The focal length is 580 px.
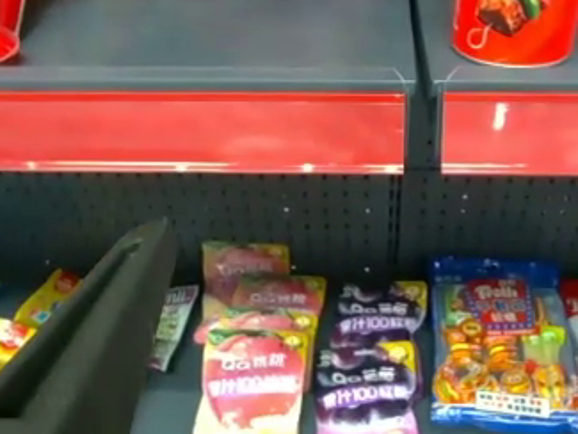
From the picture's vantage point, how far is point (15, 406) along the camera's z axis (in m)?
0.081

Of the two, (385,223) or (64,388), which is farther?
(385,223)

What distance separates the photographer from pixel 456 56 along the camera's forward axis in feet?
1.014

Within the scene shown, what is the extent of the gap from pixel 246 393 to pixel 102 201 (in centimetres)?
30.0

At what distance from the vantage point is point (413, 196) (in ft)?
2.203

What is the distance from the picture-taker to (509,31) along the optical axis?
0.285 m

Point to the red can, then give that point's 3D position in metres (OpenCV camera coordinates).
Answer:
(521, 2), at (0.113, -0.104, 0.276)

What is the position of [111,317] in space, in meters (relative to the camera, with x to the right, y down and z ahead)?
(-0.028, 0.016, 0.095)

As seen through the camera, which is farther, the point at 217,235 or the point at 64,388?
the point at 217,235

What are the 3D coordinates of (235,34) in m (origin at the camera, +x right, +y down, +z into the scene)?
(-0.029, -0.104, 0.349)

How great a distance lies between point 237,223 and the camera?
2.389 feet

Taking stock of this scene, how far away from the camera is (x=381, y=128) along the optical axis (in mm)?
286

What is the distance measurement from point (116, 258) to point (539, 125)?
0.230 meters

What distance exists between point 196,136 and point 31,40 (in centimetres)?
13.5

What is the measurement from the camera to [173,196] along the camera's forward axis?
714 millimetres

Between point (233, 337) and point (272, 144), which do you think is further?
point (233, 337)

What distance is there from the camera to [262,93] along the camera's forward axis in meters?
0.294

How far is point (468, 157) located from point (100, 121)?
187 millimetres
